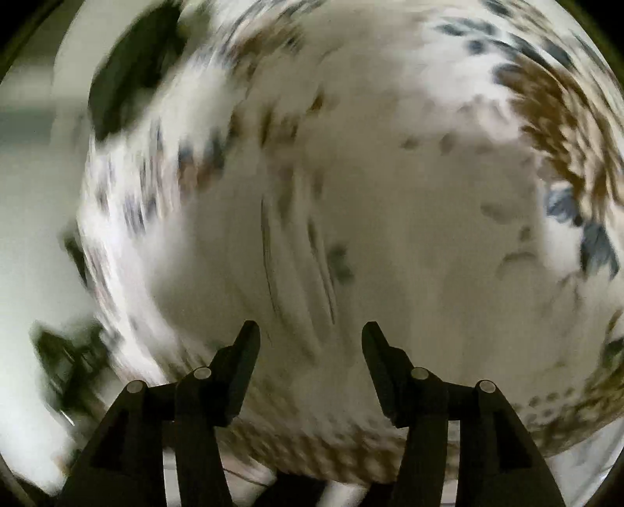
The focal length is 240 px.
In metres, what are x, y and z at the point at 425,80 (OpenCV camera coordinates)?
(0.092, -0.148, 0.133)

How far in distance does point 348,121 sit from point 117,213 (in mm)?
491

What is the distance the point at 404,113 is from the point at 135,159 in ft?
1.428

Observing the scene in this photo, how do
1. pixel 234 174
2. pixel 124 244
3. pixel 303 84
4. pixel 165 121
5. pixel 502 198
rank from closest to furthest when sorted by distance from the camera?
pixel 502 198 → pixel 303 84 → pixel 234 174 → pixel 165 121 → pixel 124 244

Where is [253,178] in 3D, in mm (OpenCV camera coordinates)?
(-46, -72, 185)

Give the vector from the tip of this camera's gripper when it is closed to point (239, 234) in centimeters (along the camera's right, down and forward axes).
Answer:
(-6.2, -6.3, 7.1)

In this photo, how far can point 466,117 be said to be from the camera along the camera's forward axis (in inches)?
5.02

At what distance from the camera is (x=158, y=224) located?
269mm

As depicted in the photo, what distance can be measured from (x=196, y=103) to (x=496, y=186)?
32.0 cm

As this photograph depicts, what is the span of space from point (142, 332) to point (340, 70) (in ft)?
1.545

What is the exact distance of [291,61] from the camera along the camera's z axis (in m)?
0.151

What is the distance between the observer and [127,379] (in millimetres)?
518

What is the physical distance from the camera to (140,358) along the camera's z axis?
1.245 feet

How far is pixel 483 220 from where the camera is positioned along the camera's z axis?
132 mm

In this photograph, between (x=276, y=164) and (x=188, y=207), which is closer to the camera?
(x=276, y=164)

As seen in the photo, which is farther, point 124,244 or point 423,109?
point 124,244

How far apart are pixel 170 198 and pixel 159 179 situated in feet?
0.171

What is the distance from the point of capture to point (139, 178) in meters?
0.309

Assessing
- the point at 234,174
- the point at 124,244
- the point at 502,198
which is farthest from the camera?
the point at 124,244

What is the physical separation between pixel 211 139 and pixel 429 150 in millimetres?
198

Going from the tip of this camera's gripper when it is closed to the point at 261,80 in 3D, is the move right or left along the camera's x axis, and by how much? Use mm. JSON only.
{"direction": "left", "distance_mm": 45}

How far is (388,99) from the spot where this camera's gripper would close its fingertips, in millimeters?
173

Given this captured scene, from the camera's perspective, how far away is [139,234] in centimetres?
30.7

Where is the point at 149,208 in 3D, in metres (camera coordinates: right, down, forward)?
(-0.231, -0.082, 0.284)

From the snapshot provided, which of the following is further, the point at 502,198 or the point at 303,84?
the point at 303,84

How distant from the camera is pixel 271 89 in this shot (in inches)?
6.43

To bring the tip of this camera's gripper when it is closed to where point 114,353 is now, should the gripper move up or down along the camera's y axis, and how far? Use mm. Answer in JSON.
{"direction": "down", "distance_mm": 255}
